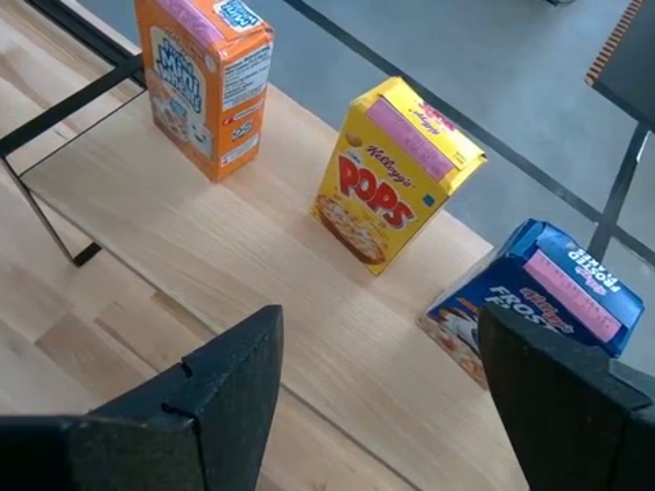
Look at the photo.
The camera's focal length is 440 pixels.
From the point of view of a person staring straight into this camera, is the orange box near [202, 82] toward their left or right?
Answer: right
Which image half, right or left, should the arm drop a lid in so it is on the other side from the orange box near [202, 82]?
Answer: right
